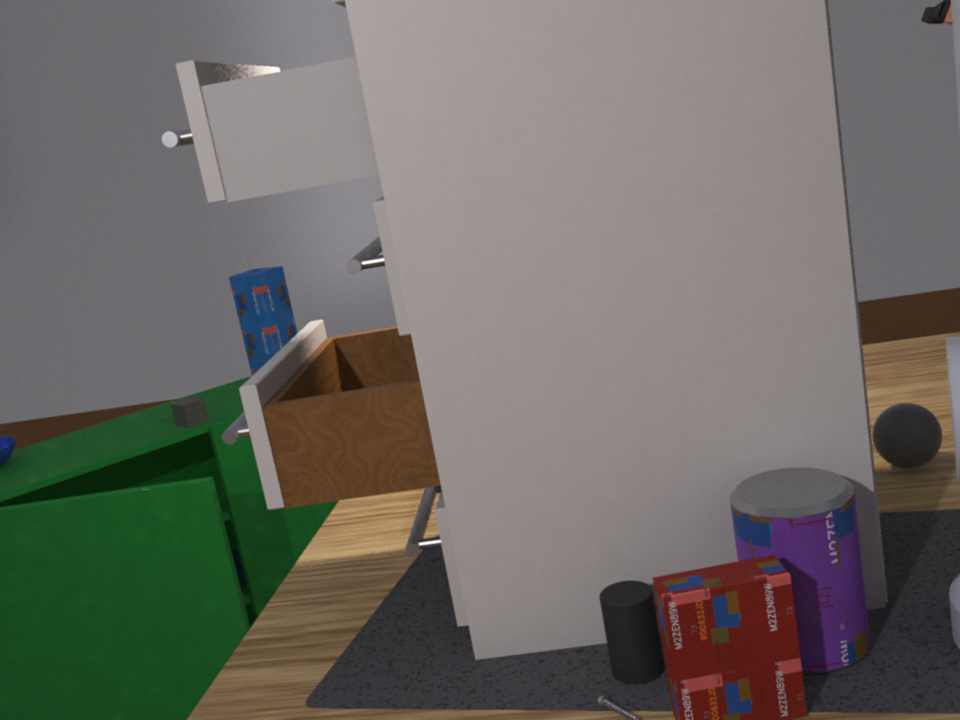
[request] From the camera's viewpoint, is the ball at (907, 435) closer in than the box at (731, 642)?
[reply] No
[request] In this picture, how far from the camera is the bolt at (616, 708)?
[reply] Approximately 65.1 centimetres
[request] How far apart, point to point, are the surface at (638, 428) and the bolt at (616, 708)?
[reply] Approximately 17.5 centimetres
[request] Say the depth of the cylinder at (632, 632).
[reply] Approximately 67.2 centimetres
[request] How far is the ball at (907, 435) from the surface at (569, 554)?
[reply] Approximately 36.0 centimetres
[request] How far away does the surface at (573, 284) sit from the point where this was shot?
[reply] Approximately 68.0 centimetres
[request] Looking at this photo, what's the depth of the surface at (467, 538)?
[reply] Approximately 72.7 centimetres
